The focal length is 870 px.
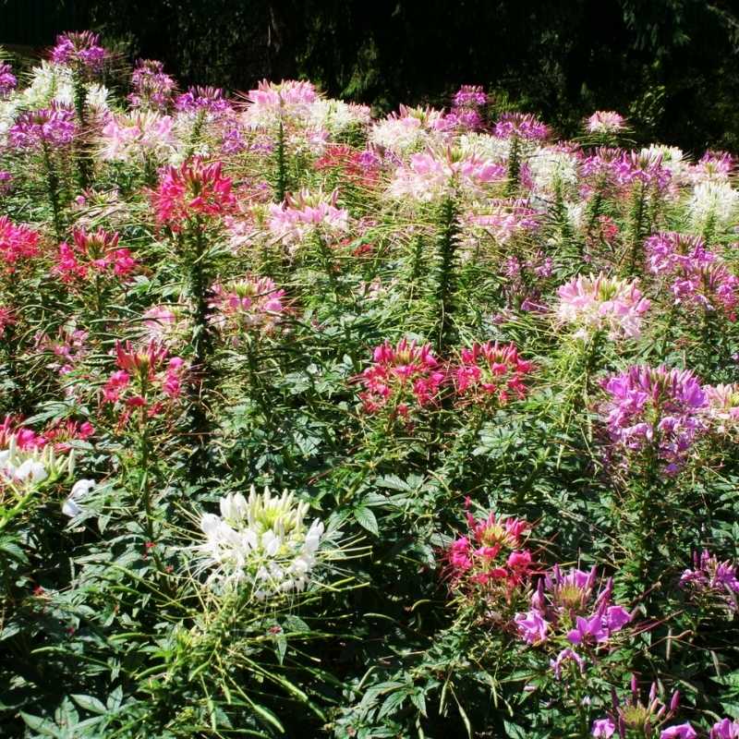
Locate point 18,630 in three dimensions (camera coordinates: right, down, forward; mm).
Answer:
(-716, 533, 1769)

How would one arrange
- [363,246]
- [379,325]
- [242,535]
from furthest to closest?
1. [363,246]
2. [379,325]
3. [242,535]

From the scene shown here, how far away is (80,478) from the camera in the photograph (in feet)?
8.05

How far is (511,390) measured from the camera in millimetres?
2373

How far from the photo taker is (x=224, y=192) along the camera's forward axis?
7.36 feet

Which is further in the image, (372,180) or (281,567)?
(372,180)

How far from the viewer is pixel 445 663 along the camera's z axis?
6.60 feet

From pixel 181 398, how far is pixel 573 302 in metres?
1.09

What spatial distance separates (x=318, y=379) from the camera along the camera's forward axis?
2.59 meters

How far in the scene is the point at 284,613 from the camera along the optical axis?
1833mm

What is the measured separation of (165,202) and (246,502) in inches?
37.3

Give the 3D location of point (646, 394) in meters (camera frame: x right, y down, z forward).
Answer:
(0.70, 0.06, 2.18)

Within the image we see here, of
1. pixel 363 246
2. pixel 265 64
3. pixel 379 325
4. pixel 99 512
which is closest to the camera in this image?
pixel 99 512

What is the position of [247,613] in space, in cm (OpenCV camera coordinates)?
(-23, 47, 165)

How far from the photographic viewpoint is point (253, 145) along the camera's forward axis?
4.02m

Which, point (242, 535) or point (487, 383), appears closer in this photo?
point (242, 535)

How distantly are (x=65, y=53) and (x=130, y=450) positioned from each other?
131 inches

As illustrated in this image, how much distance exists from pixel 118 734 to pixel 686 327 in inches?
96.2

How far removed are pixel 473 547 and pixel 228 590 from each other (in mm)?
638

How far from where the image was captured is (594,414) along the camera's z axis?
232 centimetres

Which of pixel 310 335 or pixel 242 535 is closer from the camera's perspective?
pixel 242 535

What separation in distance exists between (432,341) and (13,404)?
53.4 inches

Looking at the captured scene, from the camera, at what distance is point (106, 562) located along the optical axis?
202 cm
